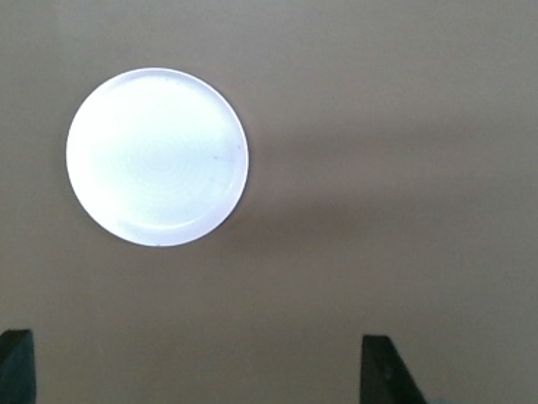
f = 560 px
[INFO] end-effector offset to the plate at column 157, row 148: 70 mm to the left, 8 mm up, 416 mm forward
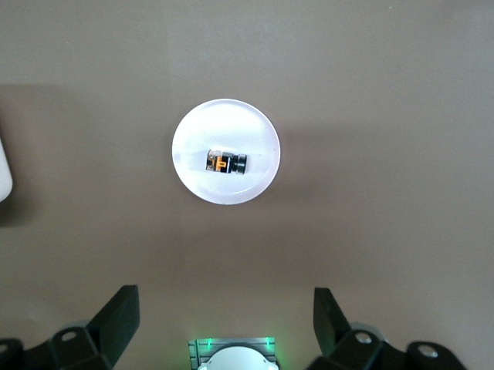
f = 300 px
[INFO] end-effector offset to the plate at column 227, row 126: 23 mm to the left, 120 mm up, 363 mm forward
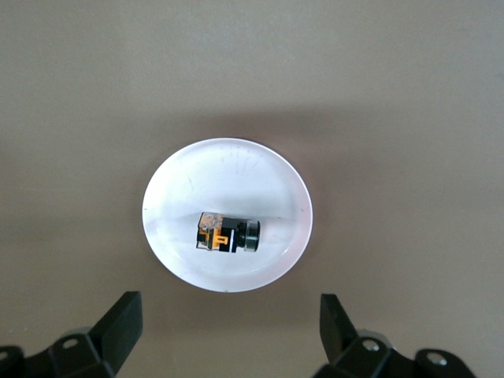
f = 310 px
[INFO] end-effector offset to the plate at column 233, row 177: 10 mm to the left, 54 mm up, 176 mm forward
